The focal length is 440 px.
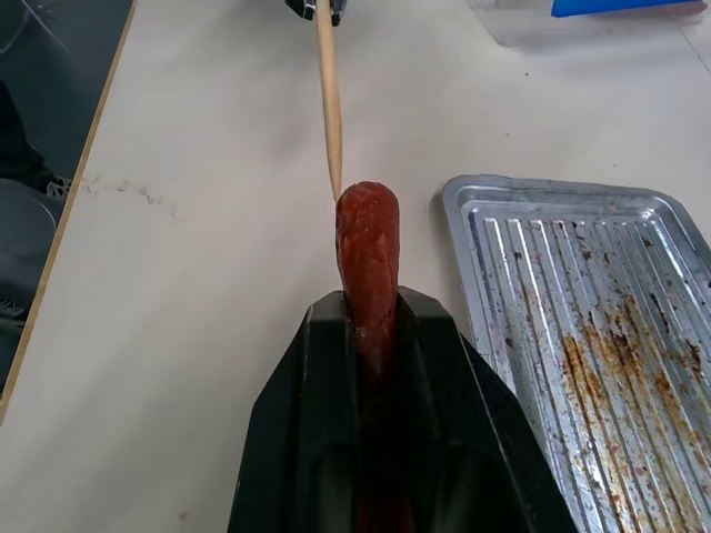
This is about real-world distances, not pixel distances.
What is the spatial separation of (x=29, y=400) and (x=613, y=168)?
31.3 centimetres

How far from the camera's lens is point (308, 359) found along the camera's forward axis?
0.07 metres

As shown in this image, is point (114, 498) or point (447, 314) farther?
point (114, 498)

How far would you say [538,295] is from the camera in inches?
8.16

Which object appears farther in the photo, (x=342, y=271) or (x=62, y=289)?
(x=62, y=289)

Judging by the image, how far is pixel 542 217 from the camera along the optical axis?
229mm

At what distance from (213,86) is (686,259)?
0.28m

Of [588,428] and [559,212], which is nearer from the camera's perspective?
[588,428]

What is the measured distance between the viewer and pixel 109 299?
17.8 centimetres

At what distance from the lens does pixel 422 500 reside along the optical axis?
6.3 centimetres

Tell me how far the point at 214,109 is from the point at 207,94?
0.01 metres

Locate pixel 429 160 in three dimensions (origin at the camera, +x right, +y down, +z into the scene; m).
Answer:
(0.045, -0.059, 0.245)

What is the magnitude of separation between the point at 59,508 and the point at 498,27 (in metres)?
0.38

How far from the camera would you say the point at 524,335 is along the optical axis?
0.641 ft

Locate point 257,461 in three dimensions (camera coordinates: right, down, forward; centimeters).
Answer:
(-1.2, 2.6, 5.8)

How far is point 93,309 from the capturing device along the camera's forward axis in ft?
0.57

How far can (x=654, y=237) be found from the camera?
23.5cm

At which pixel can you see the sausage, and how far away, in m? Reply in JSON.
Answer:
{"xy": [368, 250], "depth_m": 0.082}
